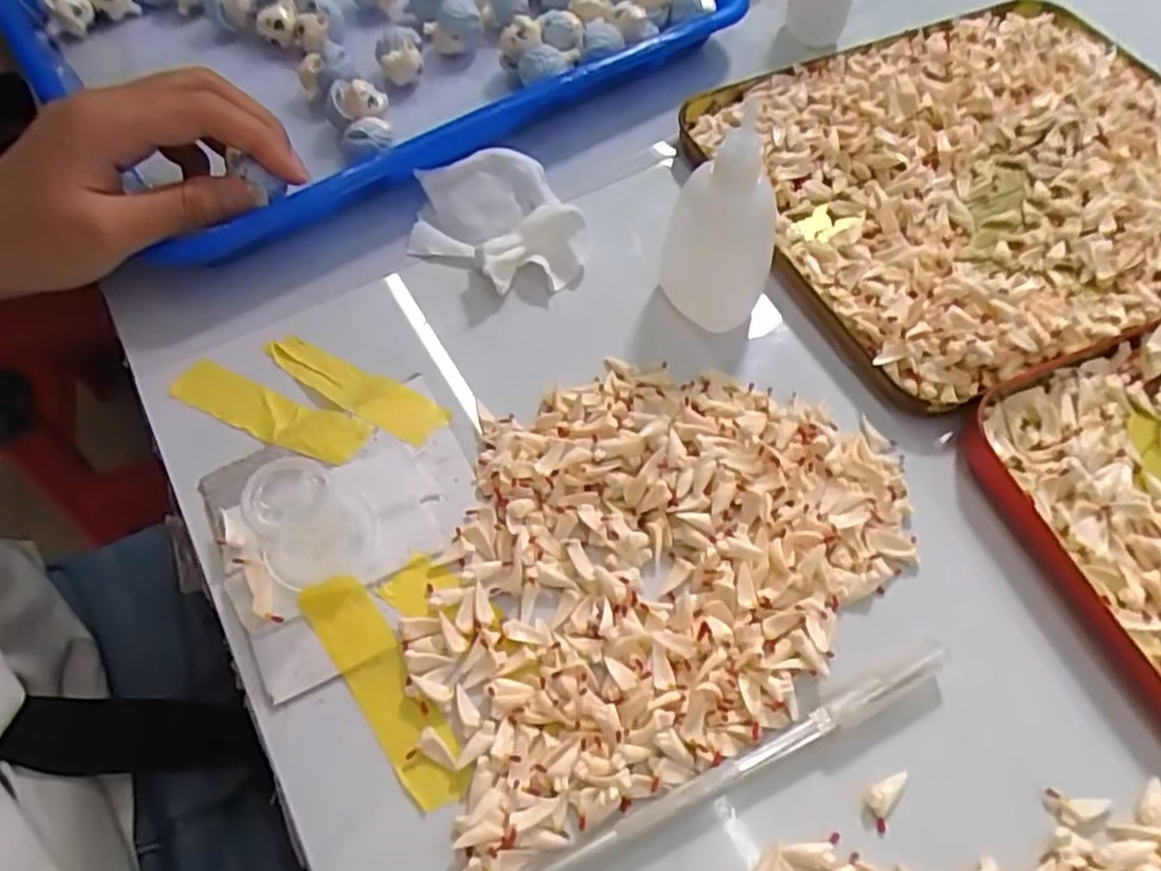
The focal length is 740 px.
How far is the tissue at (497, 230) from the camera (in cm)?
32.7
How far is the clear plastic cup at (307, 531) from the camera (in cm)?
24.0
